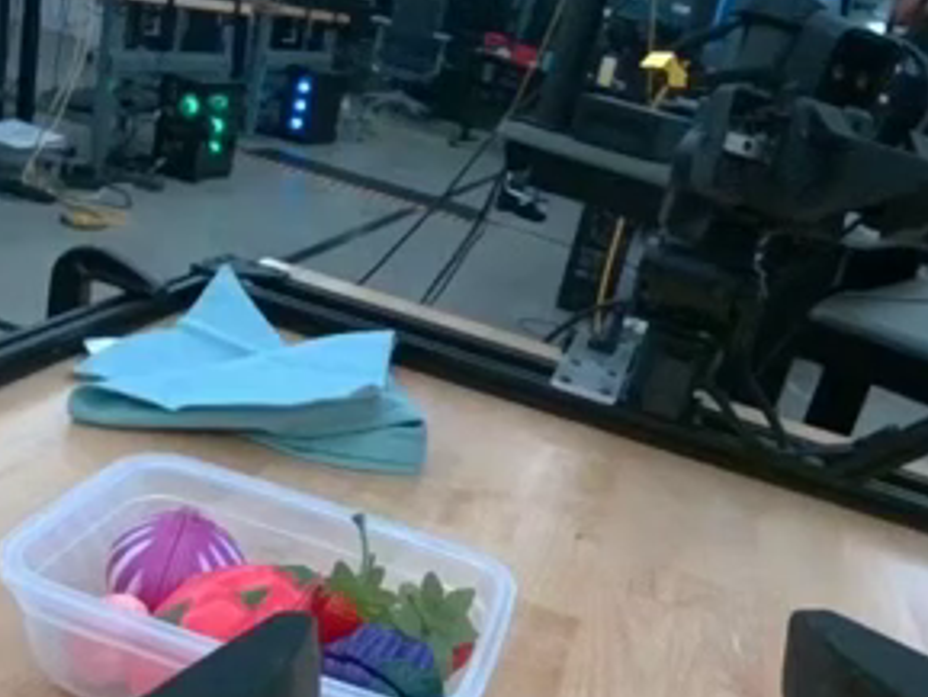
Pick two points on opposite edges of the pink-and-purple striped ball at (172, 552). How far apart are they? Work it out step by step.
True size ≈ 4.7 cm
Edge pixels: (109, 586), (219, 527)
Size in pixels = √((219 − 109)² + (586 − 527)²) = 125 px
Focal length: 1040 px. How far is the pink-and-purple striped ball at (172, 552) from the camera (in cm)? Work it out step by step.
Distance from the camera = focal length × true size / size in pixels = 1040 × 4.7 / 125 = 39.1 cm
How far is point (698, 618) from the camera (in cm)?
54.5
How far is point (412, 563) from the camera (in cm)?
44.0
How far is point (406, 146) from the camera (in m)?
5.367
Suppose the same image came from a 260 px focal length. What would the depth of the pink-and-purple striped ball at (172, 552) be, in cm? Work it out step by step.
Distance from the camera = focal length × true size / size in pixels = 260 × 4.7 / 125 = 9.8 cm
